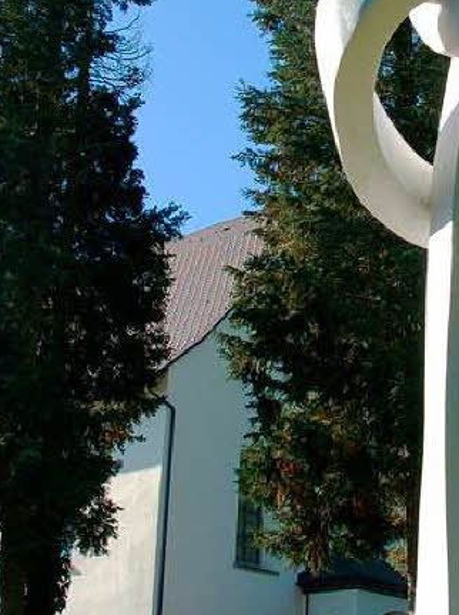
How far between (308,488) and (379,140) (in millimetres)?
8930

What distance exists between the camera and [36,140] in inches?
545

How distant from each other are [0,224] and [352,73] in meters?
7.50

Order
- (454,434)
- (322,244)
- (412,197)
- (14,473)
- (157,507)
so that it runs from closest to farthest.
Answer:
(454,434)
(412,197)
(14,473)
(322,244)
(157,507)

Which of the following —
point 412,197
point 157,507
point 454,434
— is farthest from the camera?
point 157,507

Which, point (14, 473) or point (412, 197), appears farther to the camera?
point (14, 473)

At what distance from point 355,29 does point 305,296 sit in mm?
8877

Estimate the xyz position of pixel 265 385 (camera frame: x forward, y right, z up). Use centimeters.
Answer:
(1547, 49, -103)

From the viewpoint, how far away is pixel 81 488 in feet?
40.6

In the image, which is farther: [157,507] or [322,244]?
[157,507]

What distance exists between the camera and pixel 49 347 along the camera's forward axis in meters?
13.4

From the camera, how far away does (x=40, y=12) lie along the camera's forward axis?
556 inches

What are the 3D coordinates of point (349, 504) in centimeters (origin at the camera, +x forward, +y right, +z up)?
(1481, 153, -248)

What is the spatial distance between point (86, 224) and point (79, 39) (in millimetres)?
2330

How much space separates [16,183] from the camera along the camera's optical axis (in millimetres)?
13765

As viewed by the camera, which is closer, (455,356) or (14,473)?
(455,356)

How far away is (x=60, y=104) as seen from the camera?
1413 centimetres

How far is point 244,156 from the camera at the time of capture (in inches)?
639

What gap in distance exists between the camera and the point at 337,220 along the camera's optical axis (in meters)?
14.4

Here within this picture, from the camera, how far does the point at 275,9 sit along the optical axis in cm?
1631

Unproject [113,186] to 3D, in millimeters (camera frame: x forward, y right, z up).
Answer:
(14305, -1399, 1474)

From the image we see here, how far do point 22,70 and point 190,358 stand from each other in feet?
42.8

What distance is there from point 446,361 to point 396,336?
8345mm
